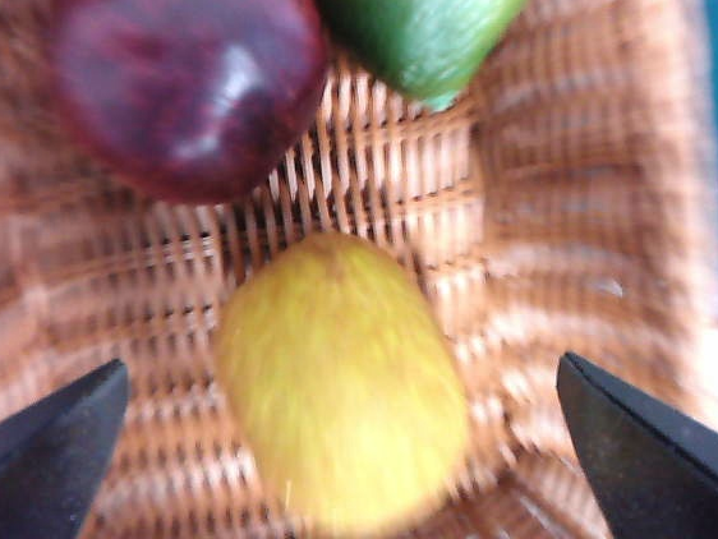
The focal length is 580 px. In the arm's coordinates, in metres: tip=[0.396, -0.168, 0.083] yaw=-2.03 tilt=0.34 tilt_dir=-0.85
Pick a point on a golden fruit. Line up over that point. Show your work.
Golden fruit: at (341, 379)
Spot straight below the gripper: (348, 369)
Offset right in the picture ≈ -0.002 m
Offset up in the picture ≈ -0.002 m
Picture right, in the arm's axes = (cos(yaw), sin(yaw)) = (cos(-2.03), sin(-2.03)) = (-0.443, -0.896)
Picture up, in the arm's axes = (-sin(yaw), cos(yaw)) = (0.896, -0.443)
Move = offset right × picture right + offset up × picture up = -0.002 × (-0.443, -0.896) + (-0.002) × (0.896, -0.443) = (-0.001, 0.003) m
Target = tip + move = (0.396, -0.168) + (-0.001, 0.003) = (0.395, -0.165) m
Length of the move = √((-0.001)² + 0.003²) = 0.003 m
Lined up before the move (within 0.02 m)? 0.003 < 0.02, so yes
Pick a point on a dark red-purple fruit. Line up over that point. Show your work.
Dark red-purple fruit: at (188, 60)
Spot straight below the gripper: (348, 369)
Offset right in the picture ≈ -0.031 m
Offset up in the picture ≈ 0.062 m
Picture right, in the arm's axes = (cos(yaw), sin(yaw)) = (cos(-2.03), sin(-2.03)) = (-0.443, -0.896)
Picture up, in the arm's axes = (-sin(yaw), cos(yaw)) = (0.896, -0.443)
Move = offset right × picture right + offset up × picture up = -0.031 × (-0.443, -0.896) + 0.062 × (0.896, -0.443) = (0.069, 0.000) m
Target = tip + move = (0.396, -0.168) + (0.069, 0.000) = (0.465, -0.168) m
Length of the move = √(0.069² + 0.000²) = 0.069 m
Lined up before the move (within 0.02 m)? 0.069 ≥ 0.02, so no
